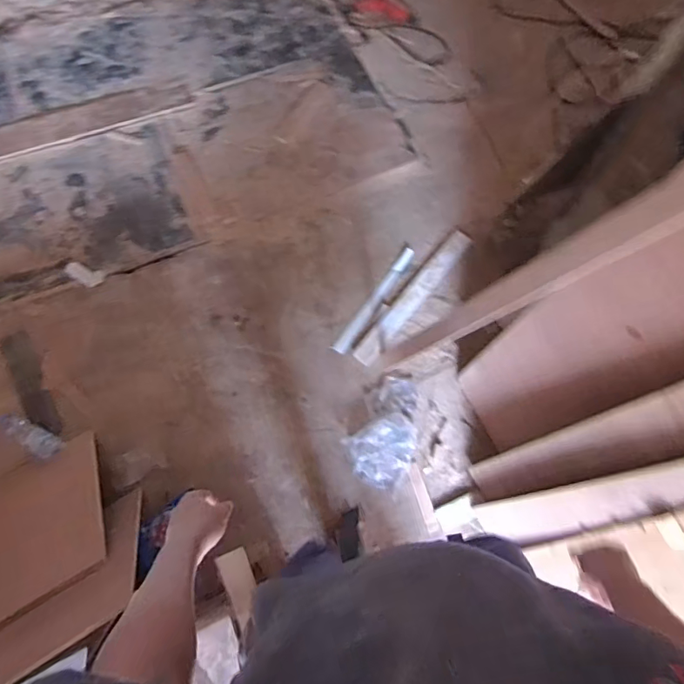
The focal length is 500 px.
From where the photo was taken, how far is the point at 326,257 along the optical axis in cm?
176.6

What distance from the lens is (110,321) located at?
1.672 m

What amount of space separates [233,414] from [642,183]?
1.230 meters

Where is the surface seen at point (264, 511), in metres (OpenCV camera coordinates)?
(-0.227, 0.498, 1.486)

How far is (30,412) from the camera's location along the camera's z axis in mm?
1546

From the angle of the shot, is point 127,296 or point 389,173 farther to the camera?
point 389,173

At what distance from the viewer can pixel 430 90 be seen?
6.912 ft

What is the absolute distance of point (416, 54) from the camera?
2.122m

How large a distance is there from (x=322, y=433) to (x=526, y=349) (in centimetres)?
63.6

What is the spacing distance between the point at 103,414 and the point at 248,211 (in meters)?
0.838

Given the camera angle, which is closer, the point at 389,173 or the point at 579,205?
the point at 579,205

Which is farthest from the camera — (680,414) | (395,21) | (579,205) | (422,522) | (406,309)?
(395,21)

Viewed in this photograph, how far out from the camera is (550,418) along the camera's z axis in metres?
1.233

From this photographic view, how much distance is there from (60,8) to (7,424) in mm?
1840

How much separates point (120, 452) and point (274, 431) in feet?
1.534

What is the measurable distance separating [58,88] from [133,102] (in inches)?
11.93

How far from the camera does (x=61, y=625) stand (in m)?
1.091

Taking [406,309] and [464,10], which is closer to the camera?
[406,309]

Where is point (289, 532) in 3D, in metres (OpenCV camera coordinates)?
(-0.153, 0.553, 1.469)

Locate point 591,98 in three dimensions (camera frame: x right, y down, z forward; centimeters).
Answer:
(96.9, -94.6, 196.3)

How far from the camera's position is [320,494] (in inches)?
58.28

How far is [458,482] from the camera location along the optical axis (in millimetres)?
1502

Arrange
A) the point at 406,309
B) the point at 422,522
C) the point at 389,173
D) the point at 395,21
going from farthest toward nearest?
the point at 395,21, the point at 389,173, the point at 406,309, the point at 422,522
